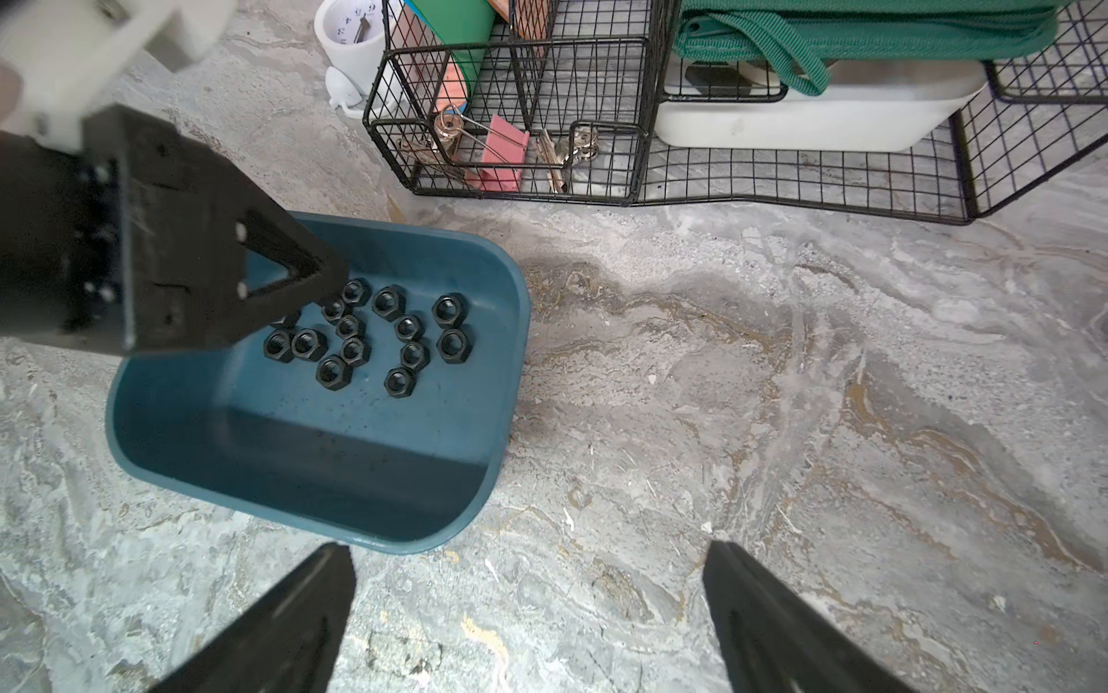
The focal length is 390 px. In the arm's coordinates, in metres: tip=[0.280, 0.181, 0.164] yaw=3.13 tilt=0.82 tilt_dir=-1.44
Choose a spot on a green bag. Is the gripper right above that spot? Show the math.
Green bag: pixel (794, 34)
Going straight down, the gripper lands at: (573, 522)
Error right in the picture ≈ 0.120 m
Error up in the picture ≈ 0.213 m
Picture right, in the arm's axes = (cos(yaw), sin(yaw)) = (cos(3.13), sin(3.13)) = (-1.000, 0.012)
Picture up, in the arm's axes = (-sin(yaw), cos(yaw)) = (-0.012, -1.000)
Move = error right × picture right + error up × picture up = 0.120 × (-1.000, 0.012) + 0.213 × (-0.012, -1.000) = (-0.123, -0.212) m
Goal = tip + move = (0.280, 0.181) + (-0.123, -0.212) = (0.157, -0.031) m
Distance to move = √((-0.123)² + (-0.212)²) = 0.245 m
Lined up (within 0.02 m)? 0.245 ≥ 0.02, so no
